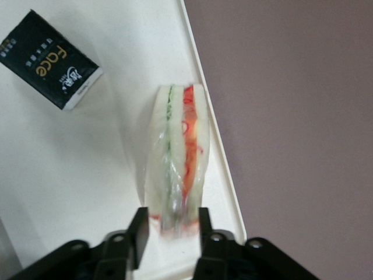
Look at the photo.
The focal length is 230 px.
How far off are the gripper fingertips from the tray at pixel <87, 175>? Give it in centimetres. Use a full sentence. The distance separating the tray at pixel <87, 175> from the fingertips is 13.4 cm.
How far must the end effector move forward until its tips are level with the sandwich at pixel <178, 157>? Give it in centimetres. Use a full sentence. The forward offset of the sandwich at pixel <178, 157> from the gripper's fingertips along the gripper's pointing direction is 2.4 cm.
